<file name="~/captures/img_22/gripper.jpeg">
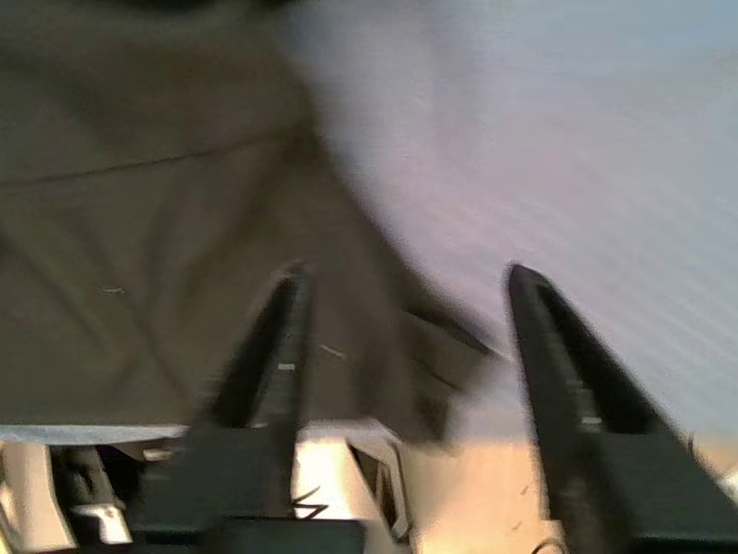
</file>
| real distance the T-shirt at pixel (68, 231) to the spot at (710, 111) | 21.9 cm |
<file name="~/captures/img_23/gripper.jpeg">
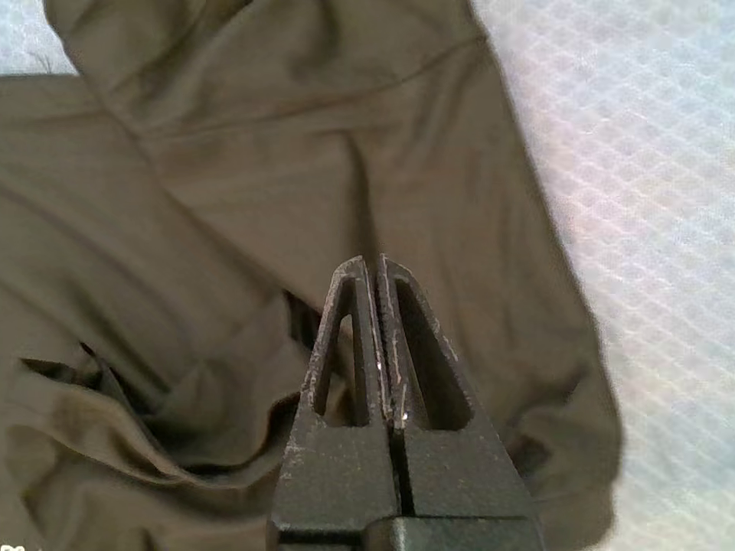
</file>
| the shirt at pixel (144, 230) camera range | 22.5 cm |
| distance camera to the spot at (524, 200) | 18.9 cm |
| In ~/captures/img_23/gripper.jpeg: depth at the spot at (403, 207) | 19.2 cm |
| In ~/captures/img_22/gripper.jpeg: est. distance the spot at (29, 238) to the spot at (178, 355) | 6.5 cm |
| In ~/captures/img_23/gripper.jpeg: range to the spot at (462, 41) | 18.9 cm |
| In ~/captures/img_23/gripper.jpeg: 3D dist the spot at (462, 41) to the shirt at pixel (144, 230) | 15.9 cm |
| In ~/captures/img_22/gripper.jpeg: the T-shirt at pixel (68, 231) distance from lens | 17.2 cm |
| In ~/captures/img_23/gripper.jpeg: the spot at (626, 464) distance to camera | 19.3 cm |
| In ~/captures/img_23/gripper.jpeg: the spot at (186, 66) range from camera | 19.0 cm |
